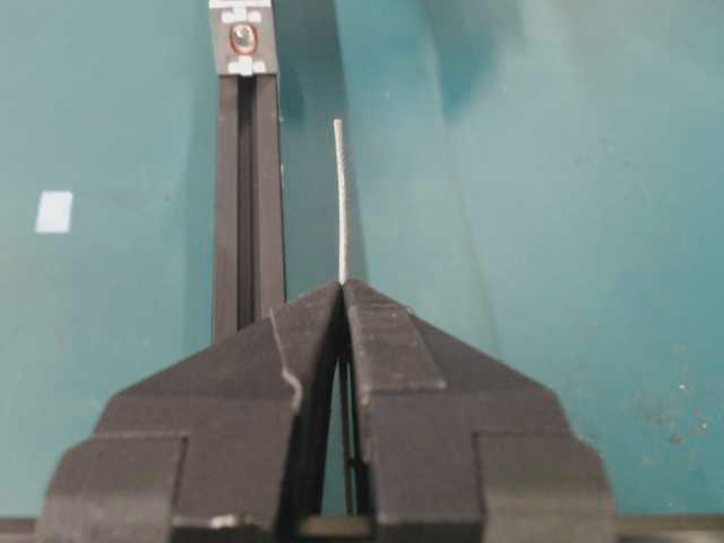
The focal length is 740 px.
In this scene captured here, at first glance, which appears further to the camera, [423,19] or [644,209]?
[423,19]

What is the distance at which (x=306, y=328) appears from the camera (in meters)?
0.115

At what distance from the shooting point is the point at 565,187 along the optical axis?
0.887 ft

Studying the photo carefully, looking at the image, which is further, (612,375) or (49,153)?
(49,153)

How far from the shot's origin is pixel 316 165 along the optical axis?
0.883 ft

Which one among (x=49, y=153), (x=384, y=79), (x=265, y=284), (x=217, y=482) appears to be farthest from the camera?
(x=384, y=79)

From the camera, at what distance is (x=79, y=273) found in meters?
0.238

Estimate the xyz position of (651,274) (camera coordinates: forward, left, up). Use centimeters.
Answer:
(25.1, -10.0, 0.3)

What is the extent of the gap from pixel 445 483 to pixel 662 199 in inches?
9.13

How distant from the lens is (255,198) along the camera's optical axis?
21.8 centimetres

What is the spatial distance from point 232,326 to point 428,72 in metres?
0.158

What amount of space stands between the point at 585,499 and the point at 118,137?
24.2cm

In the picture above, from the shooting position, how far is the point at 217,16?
22.4 cm

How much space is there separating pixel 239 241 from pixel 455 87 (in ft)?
0.433

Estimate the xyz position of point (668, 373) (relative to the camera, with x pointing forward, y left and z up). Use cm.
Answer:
(23.1, -9.7, -2.9)

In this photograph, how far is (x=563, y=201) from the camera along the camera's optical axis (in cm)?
26.6

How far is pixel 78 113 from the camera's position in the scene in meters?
0.275

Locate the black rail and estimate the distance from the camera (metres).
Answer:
[250, 192], 0.222 metres
